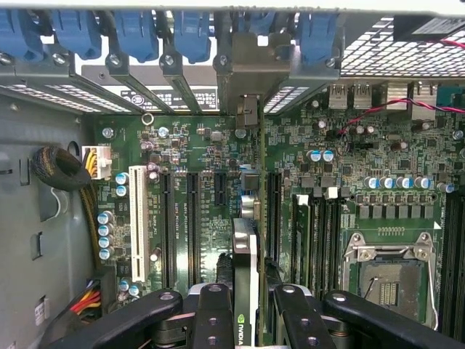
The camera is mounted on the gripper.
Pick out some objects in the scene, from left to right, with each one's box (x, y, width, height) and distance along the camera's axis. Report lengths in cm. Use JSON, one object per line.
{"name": "blue plastic clip", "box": [0, 9, 44, 53], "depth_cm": 9.2}
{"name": "blue plastic clip", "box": [52, 10, 50, 50], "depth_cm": 9.3}
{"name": "cylindrical capacitor", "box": [97, 223, 16, 13], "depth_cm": 21.3}
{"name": "cylindrical capacitor", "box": [98, 235, 15, 14], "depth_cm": 21.4}
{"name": "cylindrical capacitor", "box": [99, 246, 15, 14], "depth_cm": 21.4}
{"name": "blue plastic clip", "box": [115, 10, 44, 53], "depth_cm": 9.2}
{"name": "cylindrical capacitor", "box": [115, 172, 14, 13], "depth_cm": 21.1}
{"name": "cylindrical capacitor", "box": [116, 185, 12, 12], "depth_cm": 21.2}
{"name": "white pci slot", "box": [129, 166, 21, 115], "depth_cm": 20.6}
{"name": "black expansion slot", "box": [160, 172, 17, 116], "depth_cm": 22.1}
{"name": "blue plastic clip", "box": [174, 11, 37, 53], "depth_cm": 9.5}
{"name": "black memory slot", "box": [187, 172, 14, 116], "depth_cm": 22.0}
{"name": "black expansion slot", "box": [267, 172, 15, 90], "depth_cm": 21.4}
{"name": "blue plastic clip", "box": [296, 12, 42, 53], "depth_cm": 9.4}
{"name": "cylindrical capacitor", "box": [363, 177, 16, 12], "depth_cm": 21.6}
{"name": "cylindrical capacitor", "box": [380, 177, 15, 12], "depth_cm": 21.5}
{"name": "cylindrical capacitor", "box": [390, 142, 18, 9], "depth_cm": 21.5}
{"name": "cylindrical capacitor", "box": [411, 122, 20, 11], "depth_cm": 21.3}
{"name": "cylindrical capacitor", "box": [414, 177, 17, 12], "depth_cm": 21.5}
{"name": "cylindrical capacitor", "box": [437, 182, 18, 11], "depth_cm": 22.3}

